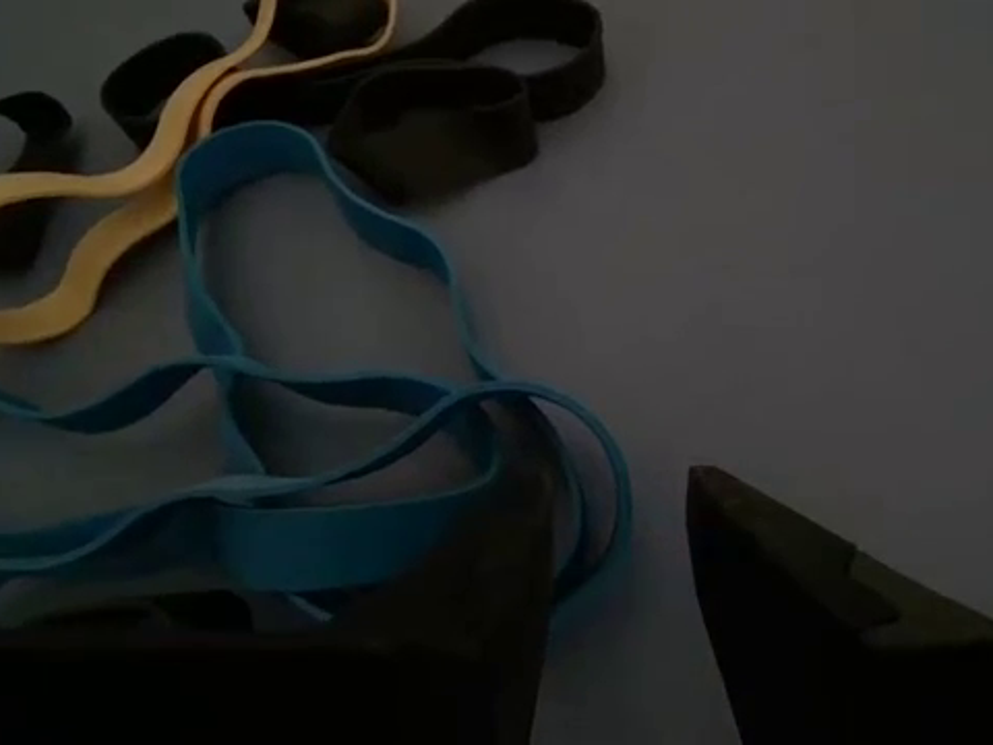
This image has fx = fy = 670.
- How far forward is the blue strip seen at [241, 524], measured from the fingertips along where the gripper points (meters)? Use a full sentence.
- Projected onto the approach axis, the distance from the fingertips to the blue strip seen at [241, 524] comes to 0.009 m.
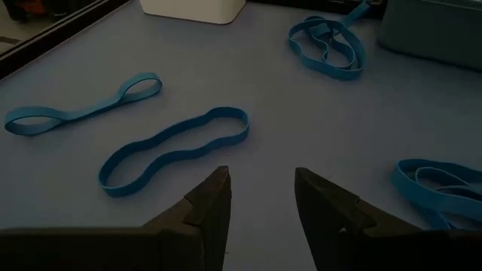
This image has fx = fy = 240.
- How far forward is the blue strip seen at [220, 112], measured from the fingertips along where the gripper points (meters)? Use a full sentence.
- Projected onto the approach axis, the distance from the fingertips to the blue strip seen at [220, 112] comes to 0.173 m.
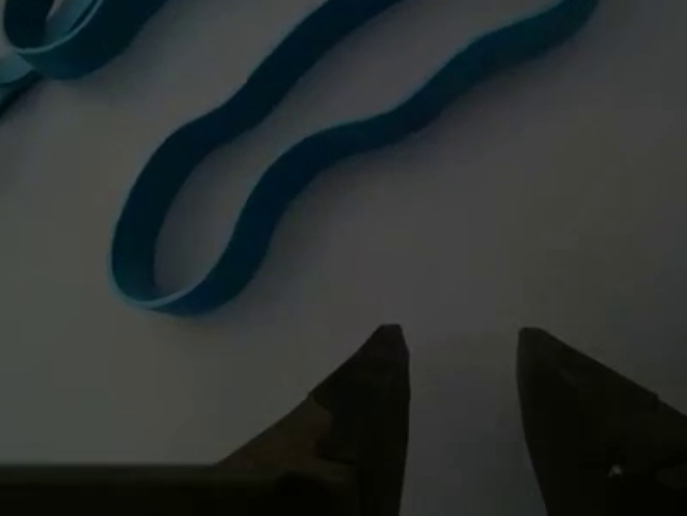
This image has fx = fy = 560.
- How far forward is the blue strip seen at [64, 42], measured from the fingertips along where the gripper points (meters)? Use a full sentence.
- Projected onto the approach axis, the distance from the fingertips to the blue strip seen at [64, 42] comes to 0.092 m.
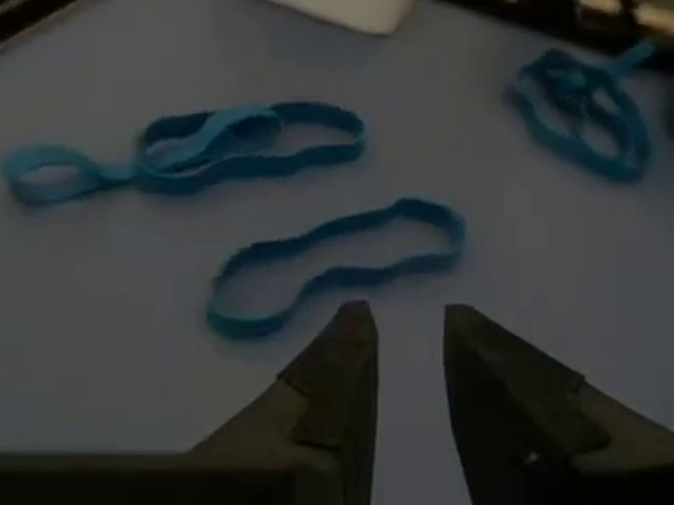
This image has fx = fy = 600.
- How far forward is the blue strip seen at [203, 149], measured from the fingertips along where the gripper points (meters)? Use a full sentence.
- Projected onto the approach axis, the distance from the fingertips to the blue strip seen at [203, 149] comes to 0.248 m.
